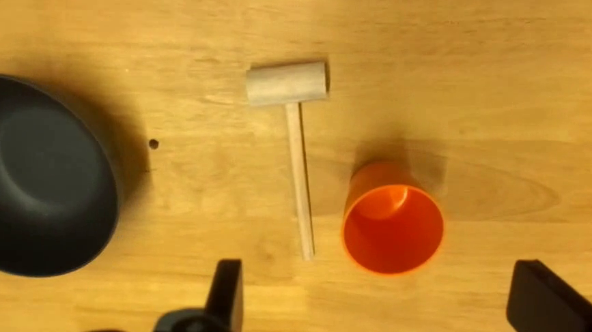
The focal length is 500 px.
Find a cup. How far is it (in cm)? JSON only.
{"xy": [395, 223], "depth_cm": 45.1}
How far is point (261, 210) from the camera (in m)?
0.470
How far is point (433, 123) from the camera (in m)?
0.425
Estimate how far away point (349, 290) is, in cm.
50.2
